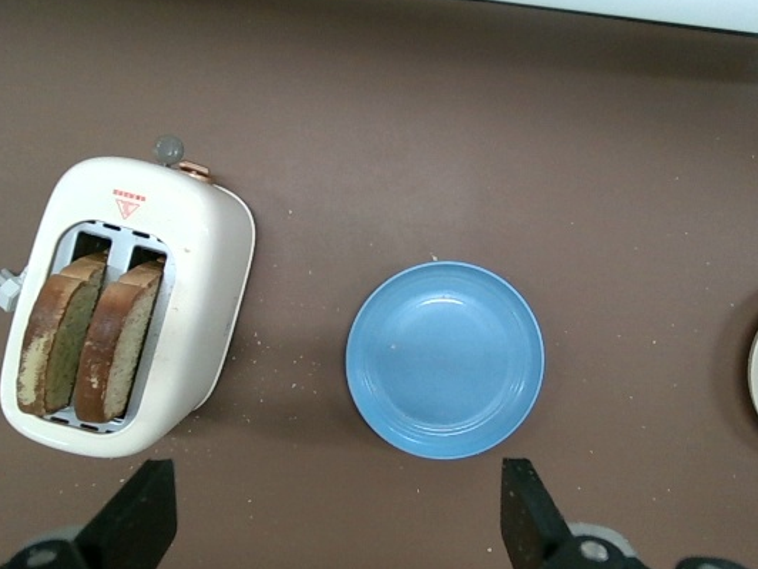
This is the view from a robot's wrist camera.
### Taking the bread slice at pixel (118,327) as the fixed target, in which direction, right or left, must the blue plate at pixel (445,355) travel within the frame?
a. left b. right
a

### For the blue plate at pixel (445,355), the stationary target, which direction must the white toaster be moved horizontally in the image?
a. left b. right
b

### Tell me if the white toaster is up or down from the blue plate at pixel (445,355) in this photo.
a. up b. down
a

